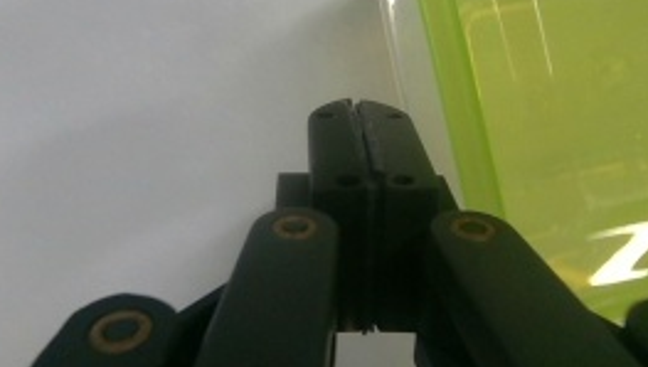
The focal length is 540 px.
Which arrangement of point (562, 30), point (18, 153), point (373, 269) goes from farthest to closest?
point (562, 30) → point (18, 153) → point (373, 269)

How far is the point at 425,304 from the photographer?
0.083 metres

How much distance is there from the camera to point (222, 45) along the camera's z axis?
0.135 meters

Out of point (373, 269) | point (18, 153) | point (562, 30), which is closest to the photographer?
point (373, 269)

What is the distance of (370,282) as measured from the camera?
0.088 metres

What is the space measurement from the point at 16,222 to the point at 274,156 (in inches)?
2.49

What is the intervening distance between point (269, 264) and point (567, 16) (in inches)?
4.83

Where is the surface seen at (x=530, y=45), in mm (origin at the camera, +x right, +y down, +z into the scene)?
(56, -38, 144)

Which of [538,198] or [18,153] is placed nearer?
[18,153]

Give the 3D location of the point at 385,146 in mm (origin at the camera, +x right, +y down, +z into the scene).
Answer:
(11, -7, 95)

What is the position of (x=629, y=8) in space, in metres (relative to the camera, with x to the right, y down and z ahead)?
(0.090, -0.051, 0.155)

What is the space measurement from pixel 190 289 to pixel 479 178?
78mm

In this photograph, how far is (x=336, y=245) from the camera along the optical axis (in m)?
0.074

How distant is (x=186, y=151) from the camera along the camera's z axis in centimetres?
13.3

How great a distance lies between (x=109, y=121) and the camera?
13.0 cm

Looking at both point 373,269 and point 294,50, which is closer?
point 373,269

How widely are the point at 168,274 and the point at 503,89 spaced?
0.323 feet

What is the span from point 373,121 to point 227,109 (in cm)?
4.6

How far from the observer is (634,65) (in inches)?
6.08

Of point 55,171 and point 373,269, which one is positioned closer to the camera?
point 373,269

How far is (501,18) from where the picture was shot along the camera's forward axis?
0.142 meters

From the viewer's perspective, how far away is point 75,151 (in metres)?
0.128

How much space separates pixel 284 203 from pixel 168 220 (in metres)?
0.051
